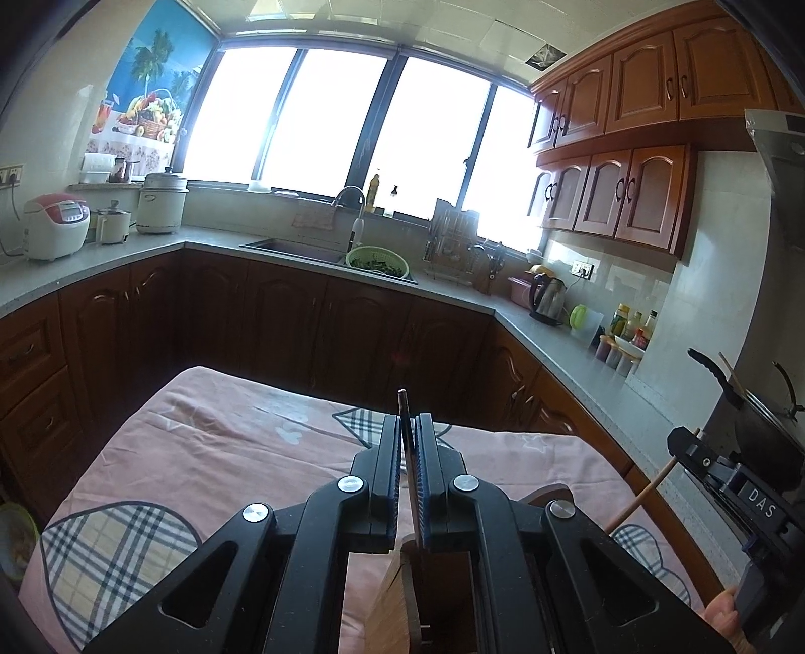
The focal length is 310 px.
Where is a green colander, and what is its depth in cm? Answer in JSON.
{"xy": [378, 262], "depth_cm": 151.7}
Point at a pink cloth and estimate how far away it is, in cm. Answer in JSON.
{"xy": [217, 453], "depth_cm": 29.6}
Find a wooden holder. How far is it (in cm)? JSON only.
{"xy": [390, 609], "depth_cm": 12.7}
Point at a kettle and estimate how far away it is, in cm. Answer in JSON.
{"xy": [549, 297], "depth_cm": 137.3}
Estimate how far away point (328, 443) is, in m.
0.38
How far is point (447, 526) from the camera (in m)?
0.07
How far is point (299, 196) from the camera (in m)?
1.59
